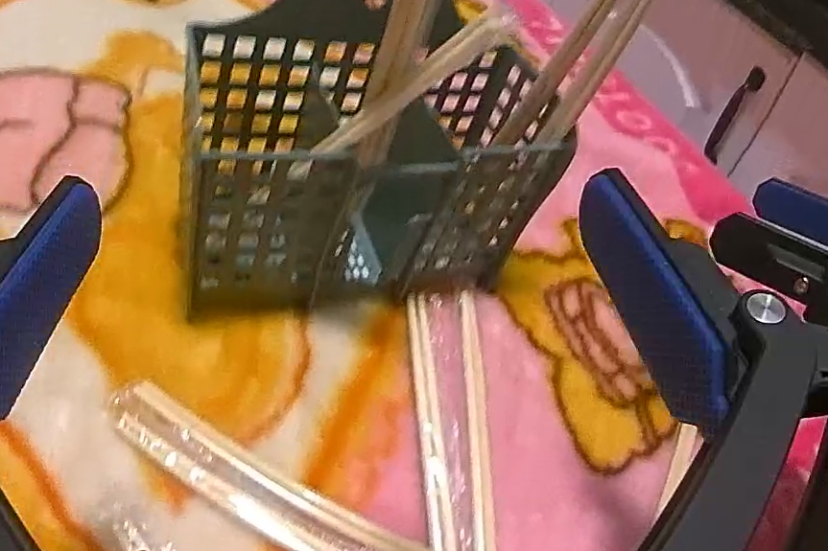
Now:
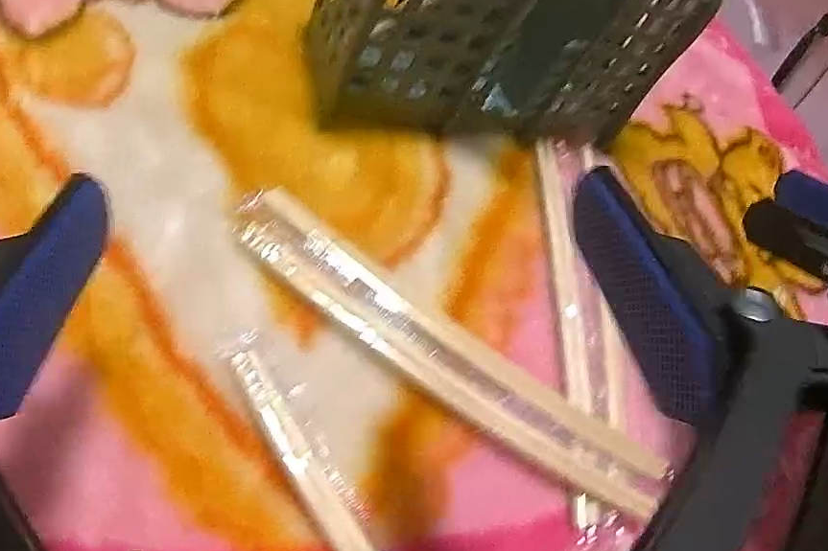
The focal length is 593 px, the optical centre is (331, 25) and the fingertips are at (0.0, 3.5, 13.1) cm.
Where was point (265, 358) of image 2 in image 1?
[142, 522]
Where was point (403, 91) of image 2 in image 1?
[254, 283]
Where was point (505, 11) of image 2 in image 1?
[329, 209]
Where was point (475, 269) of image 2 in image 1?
[336, 435]
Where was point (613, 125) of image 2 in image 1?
[492, 266]
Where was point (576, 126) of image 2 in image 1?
[450, 276]
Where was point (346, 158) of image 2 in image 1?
[212, 345]
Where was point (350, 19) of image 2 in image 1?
[191, 229]
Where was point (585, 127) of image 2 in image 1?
[461, 276]
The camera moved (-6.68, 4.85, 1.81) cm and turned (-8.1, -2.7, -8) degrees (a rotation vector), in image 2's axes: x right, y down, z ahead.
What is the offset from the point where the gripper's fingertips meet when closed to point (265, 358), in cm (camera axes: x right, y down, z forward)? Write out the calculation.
Same point in image 1: (142, 522)
Lens distortion: too large to triangulate
Depth by eye ≈ 16.6 cm
Right of the camera ≈ -2.1 cm
Down from the camera ≈ 10.6 cm
From the fingertips = (right, down, depth) - fingertips = (-2.1, 10.6, 16.6) - (0.0, 3.5, 13.1) = (-2.1, 7.1, 3.5) cm
Would closing now pinch that exact spot? no
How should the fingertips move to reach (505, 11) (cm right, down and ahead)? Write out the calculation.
Same point in image 1: (329, 209)
Lens distortion: small
Without the rotation = (329, 209) rotated by (8.1, 2.7, 8) degrees = (337, 121)
Parallax in x = 337 - 505 = -168 px
Pixels from centre = 337 - 331 = 6 px
Depth = (focal length × move right - pixels from centre × move ahead) / parallax = (593 × (-6.68) - 6 × 1.81) / (-168) = (-3961.24 - 10.86) / (-168) = -3972.1 / (-168) = 23.6 cm
Right of the camera ≈ 7.1 cm
Down from the camera ≈ -0.6 cm
From the fingertips = (right, down, depth) - fingertips = (7.1, -0.6, 23.6) - (0.0, 3.5, 13.1) = (7.1, -4.1, 10.5) cm
Would closing now pinch that exact spot? no
